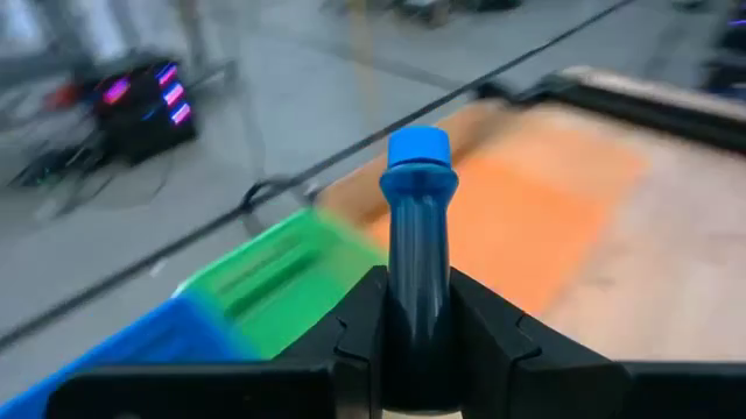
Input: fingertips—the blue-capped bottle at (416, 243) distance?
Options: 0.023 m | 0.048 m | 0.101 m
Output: 0.023 m
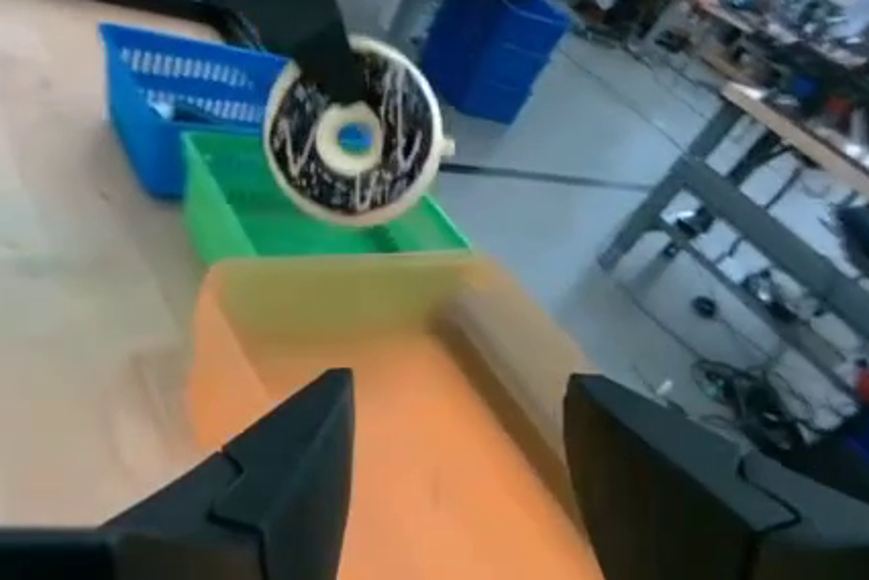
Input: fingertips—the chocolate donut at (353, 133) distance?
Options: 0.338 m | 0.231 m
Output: 0.231 m
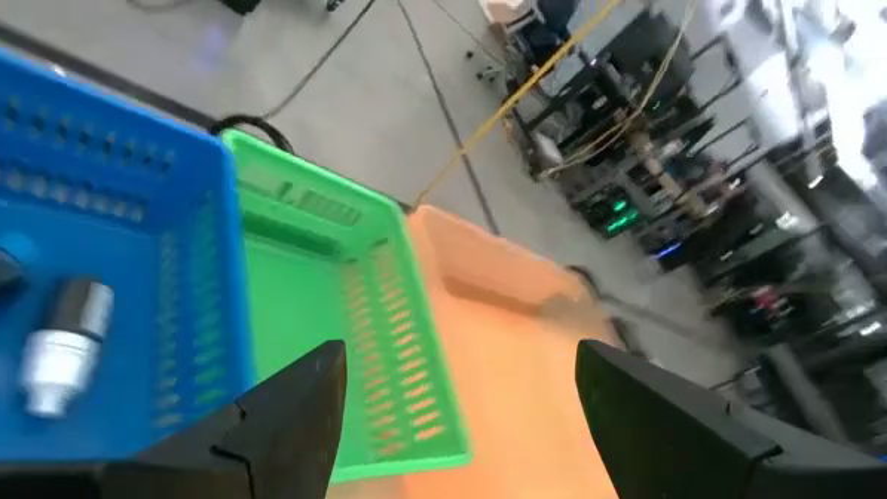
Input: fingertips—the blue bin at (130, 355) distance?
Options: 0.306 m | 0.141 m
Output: 0.141 m
